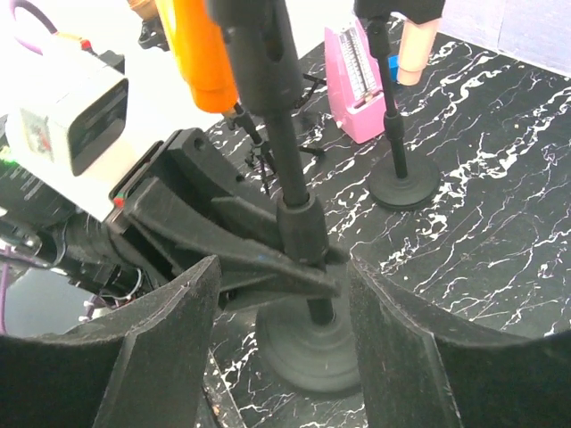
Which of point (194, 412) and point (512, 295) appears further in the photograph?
point (512, 295)

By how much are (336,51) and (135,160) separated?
1.394 ft

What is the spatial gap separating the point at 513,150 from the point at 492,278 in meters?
0.209

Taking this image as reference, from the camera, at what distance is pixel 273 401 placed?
45.5 centimetres

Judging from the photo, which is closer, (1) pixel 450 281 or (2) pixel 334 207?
(1) pixel 450 281

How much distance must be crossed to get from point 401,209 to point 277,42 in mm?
456

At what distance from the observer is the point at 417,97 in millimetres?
635

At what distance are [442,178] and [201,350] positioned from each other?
50.8 centimetres

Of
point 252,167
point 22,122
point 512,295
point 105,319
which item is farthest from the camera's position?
point 252,167

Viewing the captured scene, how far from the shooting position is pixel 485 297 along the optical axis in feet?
1.406

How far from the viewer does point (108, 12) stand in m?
0.626

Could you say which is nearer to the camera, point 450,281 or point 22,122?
point 22,122

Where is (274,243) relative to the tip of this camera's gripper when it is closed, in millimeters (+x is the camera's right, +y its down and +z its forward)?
(-6, -4, 63)

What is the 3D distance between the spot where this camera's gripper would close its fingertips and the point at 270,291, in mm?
68

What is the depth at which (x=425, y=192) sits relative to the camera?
51.6 cm

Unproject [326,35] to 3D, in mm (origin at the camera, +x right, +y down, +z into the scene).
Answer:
(61, -273, 519)

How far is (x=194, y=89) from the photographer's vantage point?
16.6 cm

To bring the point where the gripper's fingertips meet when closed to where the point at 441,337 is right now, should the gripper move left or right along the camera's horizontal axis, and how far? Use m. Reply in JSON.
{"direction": "right", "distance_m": 0.030}

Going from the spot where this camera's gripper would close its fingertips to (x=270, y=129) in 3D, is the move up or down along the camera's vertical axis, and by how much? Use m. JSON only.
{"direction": "up", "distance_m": 0.053}

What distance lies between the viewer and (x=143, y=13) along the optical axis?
443 millimetres

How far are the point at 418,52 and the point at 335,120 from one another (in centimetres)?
33.1

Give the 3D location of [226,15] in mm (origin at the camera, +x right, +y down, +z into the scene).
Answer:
(-18, -59, 102)

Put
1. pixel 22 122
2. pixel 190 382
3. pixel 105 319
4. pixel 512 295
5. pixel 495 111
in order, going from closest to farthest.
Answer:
1. pixel 105 319
2. pixel 190 382
3. pixel 22 122
4. pixel 512 295
5. pixel 495 111

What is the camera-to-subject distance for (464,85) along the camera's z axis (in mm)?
612

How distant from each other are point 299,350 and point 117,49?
2.222 ft

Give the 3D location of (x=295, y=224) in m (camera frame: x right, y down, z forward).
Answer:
(0.005, 0.003, 0.168)

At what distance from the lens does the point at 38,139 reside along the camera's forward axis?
153 mm
